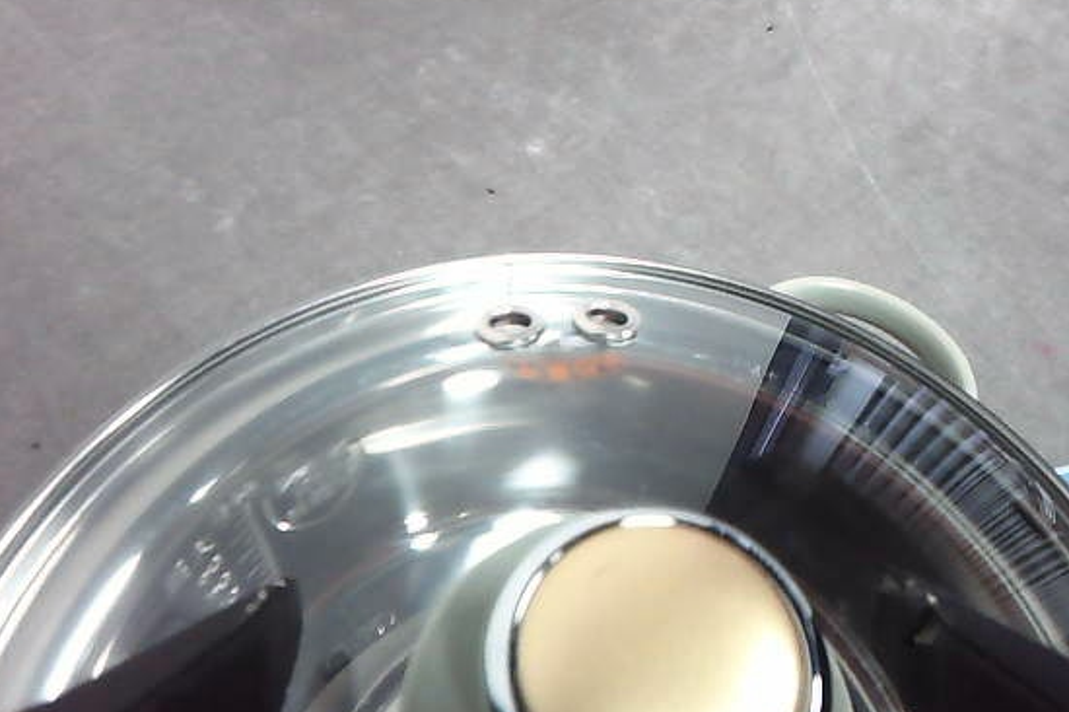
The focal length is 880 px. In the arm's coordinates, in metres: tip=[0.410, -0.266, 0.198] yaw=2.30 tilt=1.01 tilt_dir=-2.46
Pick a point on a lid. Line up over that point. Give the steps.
Lid: at (430, 417)
Spot straight below the gripper: (589, 601)
Offset right in the image ≈ -0.035 m
Offset up in the image ≈ 0.073 m
Image right, in the arm's axes = (cos(yaw), sin(yaw)) = (cos(2.30), sin(2.30)) = (-0.666, 0.746)
Image up, in the arm's axes = (-sin(yaw), cos(yaw)) = (-0.746, -0.666)
Move = offset right * image right + offset up * image up = -0.035 * (-0.666, 0.746) + 0.073 * (-0.746, -0.666) = (-0.031, -0.075) m
New position = tip + move = (0.410, -0.266) + (-0.031, -0.075) = (0.379, -0.341) m
Length of the move = sqrt((-0.031)^2 + (-0.075)^2) = 0.081 m
Lined up already (within 0.02 m)? 0.081 >= 0.02, so no
